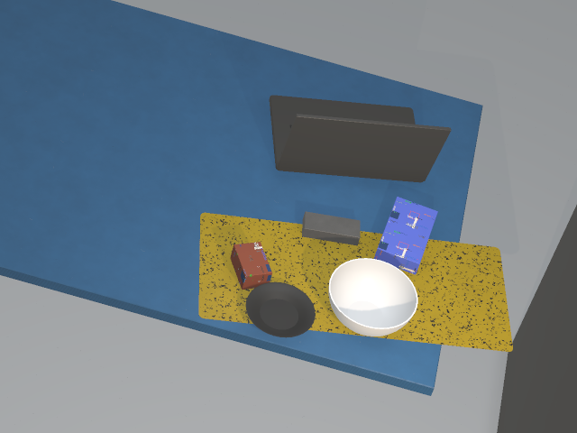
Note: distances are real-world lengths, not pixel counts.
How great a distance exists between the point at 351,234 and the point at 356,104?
43.0 centimetres

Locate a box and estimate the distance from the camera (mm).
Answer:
[251, 264], 3750 mm

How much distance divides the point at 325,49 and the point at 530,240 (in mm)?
916

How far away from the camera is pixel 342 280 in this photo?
377.9 centimetres

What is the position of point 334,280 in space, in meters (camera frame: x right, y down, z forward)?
(0.095, 0.133, 3.751)

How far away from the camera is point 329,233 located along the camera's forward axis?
3881 millimetres

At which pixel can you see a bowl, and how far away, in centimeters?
(371,297), 380.7 centimeters

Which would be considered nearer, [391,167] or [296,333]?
[296,333]

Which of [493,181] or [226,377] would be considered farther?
[493,181]

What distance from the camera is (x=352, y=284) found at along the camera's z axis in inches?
149.50

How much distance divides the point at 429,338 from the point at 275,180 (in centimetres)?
51.6

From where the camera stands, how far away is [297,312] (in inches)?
147.35

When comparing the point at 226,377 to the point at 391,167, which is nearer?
the point at 391,167

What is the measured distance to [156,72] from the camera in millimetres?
4149

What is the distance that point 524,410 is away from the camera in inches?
173.29

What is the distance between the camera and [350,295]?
3.795m

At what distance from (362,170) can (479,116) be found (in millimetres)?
398

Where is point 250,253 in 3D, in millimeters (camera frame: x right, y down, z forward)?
(-80, 77, 3772)

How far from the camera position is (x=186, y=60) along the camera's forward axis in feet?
13.763
